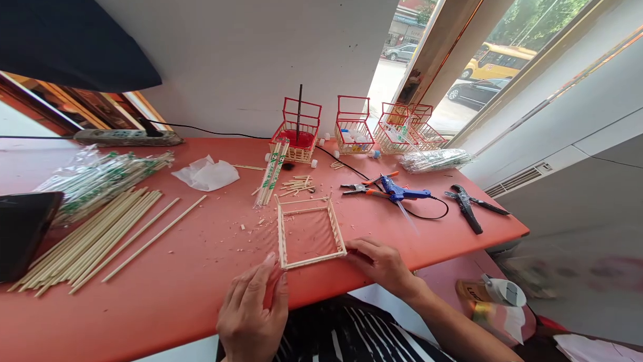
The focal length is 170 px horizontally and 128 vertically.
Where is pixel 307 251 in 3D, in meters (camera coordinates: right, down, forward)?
(-0.023, 0.171, 0.307)

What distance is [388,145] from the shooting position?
516mm

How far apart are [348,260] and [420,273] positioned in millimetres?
561

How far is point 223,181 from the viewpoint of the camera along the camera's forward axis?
0.417 meters

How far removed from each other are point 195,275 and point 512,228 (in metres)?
0.691

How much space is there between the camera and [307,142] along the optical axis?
489 millimetres

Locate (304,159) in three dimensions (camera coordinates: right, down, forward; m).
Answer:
(-0.042, -0.076, 0.467)

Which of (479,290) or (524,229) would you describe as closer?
(524,229)

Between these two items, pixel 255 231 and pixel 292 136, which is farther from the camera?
pixel 292 136

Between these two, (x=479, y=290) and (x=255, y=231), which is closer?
(x=255, y=231)

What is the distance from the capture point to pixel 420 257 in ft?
0.990

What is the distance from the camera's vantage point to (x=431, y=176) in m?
0.495

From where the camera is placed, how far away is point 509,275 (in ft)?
2.195

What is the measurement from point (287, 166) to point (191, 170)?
0.684 ft

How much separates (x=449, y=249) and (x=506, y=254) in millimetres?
936

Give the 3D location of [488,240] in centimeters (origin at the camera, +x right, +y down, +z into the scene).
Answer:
(39.1, 18.7, 32.9)

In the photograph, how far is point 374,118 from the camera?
0.621m

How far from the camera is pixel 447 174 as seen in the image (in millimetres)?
513

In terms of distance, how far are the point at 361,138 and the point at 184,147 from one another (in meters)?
0.493

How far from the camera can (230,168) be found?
430mm

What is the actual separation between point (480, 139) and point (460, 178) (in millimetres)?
709
